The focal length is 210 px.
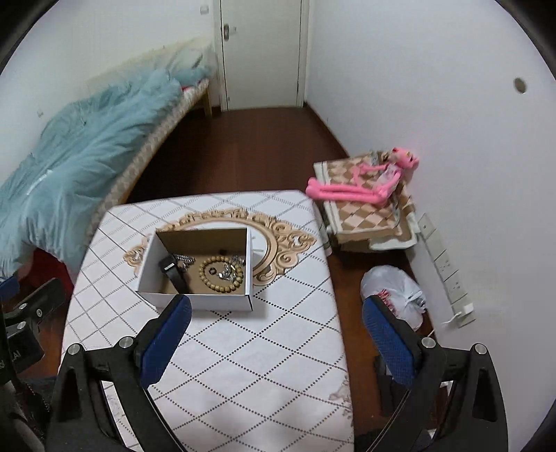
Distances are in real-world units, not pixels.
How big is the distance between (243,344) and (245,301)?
75 mm

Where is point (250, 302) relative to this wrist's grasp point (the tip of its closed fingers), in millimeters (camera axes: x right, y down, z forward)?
(-39, 60, 172)

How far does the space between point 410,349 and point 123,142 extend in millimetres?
872

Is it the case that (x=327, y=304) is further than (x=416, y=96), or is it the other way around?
(x=416, y=96)

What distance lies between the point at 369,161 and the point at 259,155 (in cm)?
79.8

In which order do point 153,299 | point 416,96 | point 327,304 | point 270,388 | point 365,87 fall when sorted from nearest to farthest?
point 270,388 → point 153,299 → point 327,304 → point 416,96 → point 365,87

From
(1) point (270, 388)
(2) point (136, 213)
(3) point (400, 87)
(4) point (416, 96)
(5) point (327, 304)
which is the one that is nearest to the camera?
(1) point (270, 388)

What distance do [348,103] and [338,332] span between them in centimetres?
139.0

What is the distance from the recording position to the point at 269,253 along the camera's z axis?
0.406m

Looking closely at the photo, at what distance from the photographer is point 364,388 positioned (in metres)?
0.573

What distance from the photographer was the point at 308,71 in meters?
1.792

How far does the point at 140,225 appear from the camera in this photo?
0.448 meters

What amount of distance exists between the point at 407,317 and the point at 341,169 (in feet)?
2.305

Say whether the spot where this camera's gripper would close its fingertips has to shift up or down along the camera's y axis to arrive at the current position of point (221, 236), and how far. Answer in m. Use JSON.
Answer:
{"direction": "up", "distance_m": 0.035}

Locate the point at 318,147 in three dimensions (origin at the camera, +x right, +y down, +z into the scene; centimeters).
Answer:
(32.9, -69.5, 155.4)

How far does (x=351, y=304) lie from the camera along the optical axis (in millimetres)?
781

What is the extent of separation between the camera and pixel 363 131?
106.9 cm

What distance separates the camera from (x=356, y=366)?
630 millimetres

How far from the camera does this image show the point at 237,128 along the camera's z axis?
1.763m

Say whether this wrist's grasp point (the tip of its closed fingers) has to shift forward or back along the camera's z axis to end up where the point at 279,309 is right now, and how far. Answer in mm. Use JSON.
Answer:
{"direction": "forward", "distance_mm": 208}

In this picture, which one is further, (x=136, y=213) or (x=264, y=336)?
(x=136, y=213)

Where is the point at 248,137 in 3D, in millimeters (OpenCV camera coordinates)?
(-230, -809, 1625)

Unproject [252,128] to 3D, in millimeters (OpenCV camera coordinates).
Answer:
(-218, -977, 1758)

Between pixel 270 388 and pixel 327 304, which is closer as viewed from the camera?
pixel 270 388

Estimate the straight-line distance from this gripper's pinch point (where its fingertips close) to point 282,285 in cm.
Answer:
24.1

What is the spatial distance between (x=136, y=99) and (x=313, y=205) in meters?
1.246

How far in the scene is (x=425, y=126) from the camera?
0.573 metres
